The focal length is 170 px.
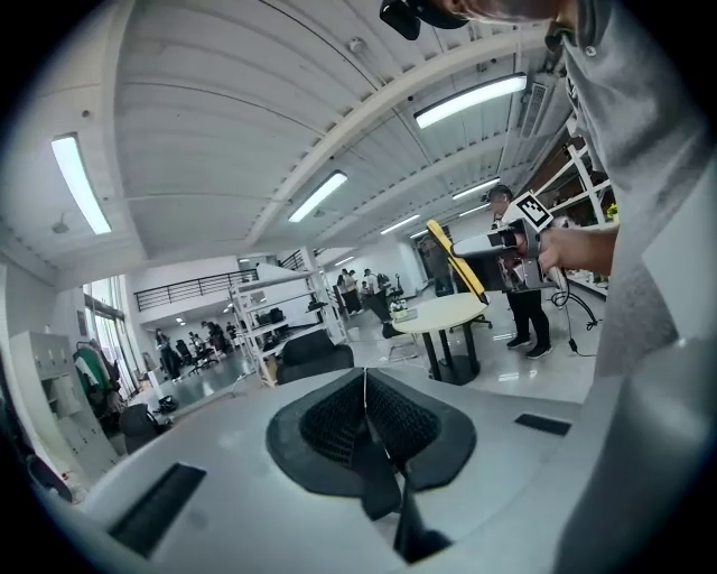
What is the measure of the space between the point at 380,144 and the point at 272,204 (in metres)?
1.764

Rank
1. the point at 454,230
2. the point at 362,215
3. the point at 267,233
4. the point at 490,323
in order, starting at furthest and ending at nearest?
the point at 454,230, the point at 362,215, the point at 267,233, the point at 490,323

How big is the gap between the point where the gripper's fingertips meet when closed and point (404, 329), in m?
1.399

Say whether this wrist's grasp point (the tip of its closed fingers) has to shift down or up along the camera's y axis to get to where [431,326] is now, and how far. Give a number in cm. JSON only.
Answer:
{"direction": "down", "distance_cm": 24.2}

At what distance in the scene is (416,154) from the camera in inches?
88.04

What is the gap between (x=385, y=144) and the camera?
1885 millimetres

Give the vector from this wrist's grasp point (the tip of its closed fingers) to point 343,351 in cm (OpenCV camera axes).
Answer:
(-12.8, 35.1, 92.9)

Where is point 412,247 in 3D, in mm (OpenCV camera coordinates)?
(1495, -1200, 4877)

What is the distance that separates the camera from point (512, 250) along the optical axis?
0.700ft

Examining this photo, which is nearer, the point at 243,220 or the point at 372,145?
the point at 372,145

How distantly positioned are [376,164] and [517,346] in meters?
3.099

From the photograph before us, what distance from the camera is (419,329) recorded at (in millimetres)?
1282

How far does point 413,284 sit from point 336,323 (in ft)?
7.788

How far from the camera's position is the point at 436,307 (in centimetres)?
165.6

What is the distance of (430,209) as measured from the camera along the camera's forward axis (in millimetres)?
4431

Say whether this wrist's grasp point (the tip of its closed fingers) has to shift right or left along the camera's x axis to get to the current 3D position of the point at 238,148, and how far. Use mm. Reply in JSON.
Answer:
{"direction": "left", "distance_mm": 1244}

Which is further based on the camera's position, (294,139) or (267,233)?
(267,233)

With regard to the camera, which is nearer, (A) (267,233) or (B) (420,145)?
(B) (420,145)

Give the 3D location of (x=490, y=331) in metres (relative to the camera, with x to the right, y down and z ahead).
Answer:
(1.839, 0.630, 2.089)

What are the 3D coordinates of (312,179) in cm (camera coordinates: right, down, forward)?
(-73.0, -156.4, 218.6)

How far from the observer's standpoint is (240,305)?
94.87 inches

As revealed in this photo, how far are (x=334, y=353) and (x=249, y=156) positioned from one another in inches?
83.02

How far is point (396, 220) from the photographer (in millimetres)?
4621

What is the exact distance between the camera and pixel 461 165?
274.4 centimetres

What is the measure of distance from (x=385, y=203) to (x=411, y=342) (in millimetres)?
2963

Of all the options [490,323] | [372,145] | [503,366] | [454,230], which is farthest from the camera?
[454,230]

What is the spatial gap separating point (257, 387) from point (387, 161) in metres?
4.440
